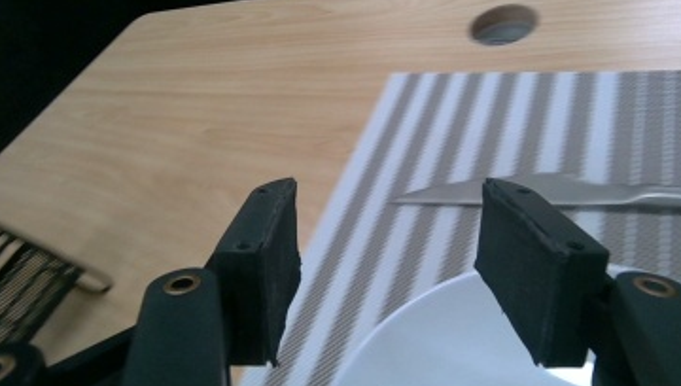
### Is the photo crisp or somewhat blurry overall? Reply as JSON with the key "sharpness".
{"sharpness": "somewhat blurry"}

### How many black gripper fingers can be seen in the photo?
Two black gripper fingers can be seen.

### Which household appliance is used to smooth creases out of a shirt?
An iron

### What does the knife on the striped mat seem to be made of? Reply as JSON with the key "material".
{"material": "metal"}

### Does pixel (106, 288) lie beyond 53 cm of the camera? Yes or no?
no

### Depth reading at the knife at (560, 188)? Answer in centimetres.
21.0 cm

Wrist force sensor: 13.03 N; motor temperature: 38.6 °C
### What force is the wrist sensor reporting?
The wrist sensor is reporting a force of 13.03 N.

